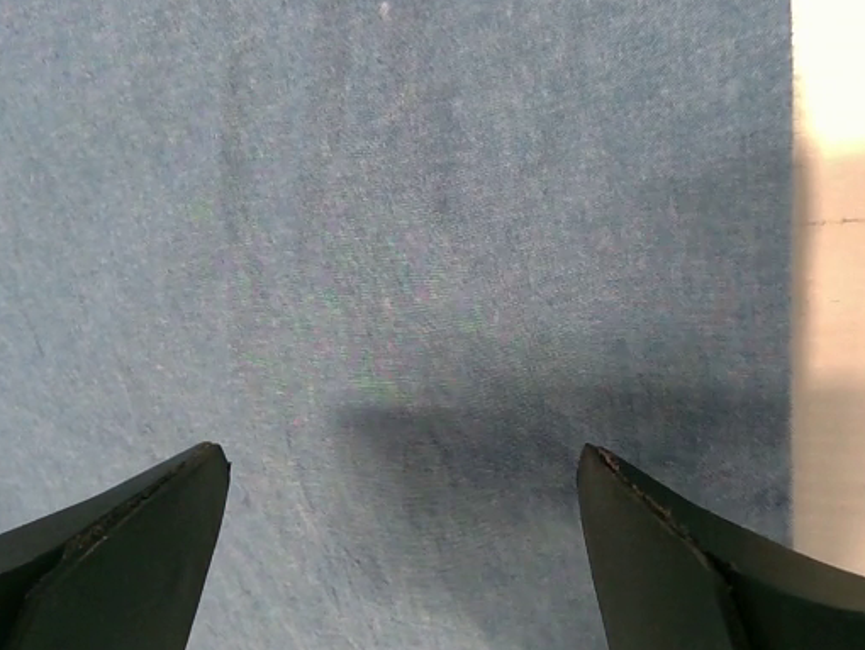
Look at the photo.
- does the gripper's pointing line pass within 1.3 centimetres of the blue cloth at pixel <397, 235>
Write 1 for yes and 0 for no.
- 0
